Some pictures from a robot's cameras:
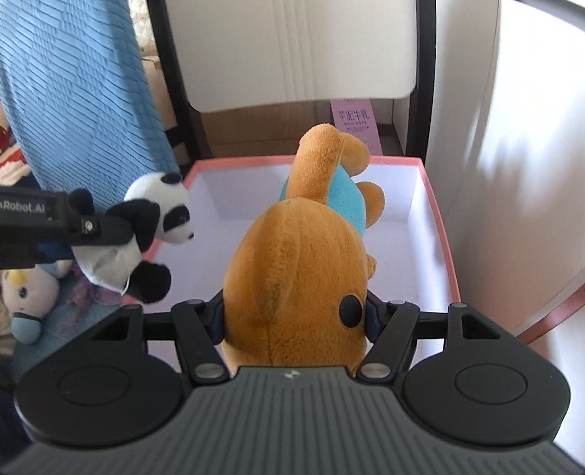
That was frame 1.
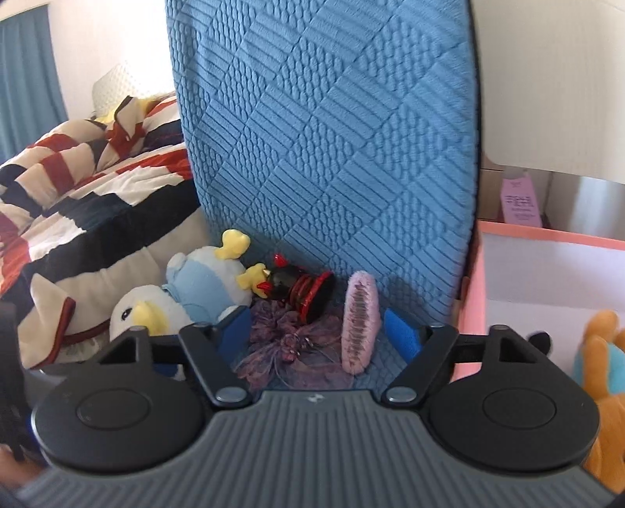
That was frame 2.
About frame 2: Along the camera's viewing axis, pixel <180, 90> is 30.9cm out.
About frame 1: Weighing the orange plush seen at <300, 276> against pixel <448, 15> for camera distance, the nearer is the orange plush seen at <300, 276>.
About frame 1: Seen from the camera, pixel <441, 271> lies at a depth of 25.7cm.
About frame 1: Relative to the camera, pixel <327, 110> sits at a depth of 98.4cm.
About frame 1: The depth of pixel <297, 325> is 9.4cm.
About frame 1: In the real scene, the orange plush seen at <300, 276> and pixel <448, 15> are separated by 64.8cm, point to point.
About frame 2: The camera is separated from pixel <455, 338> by 8.1cm.
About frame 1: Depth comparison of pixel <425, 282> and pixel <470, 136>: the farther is pixel <470, 136>.
